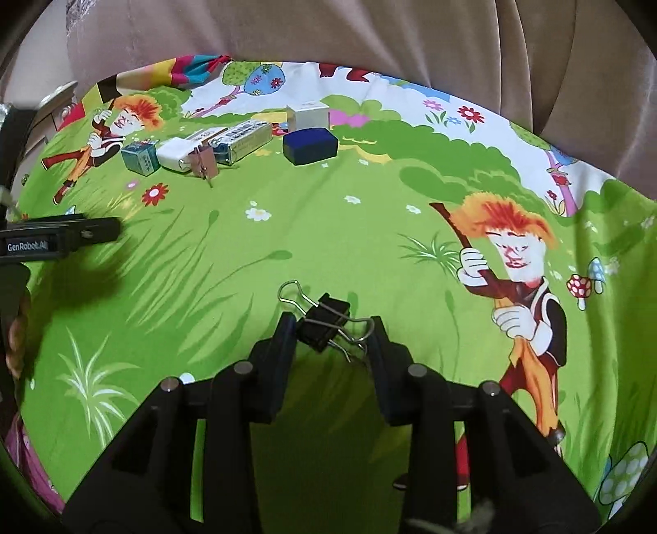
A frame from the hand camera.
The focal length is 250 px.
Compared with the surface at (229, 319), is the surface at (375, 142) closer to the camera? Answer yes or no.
no

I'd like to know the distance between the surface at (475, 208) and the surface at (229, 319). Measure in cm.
21.8 cm

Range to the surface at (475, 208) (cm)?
20.4 cm

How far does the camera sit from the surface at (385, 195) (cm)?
20.6 cm

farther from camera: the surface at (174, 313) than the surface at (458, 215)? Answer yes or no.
no

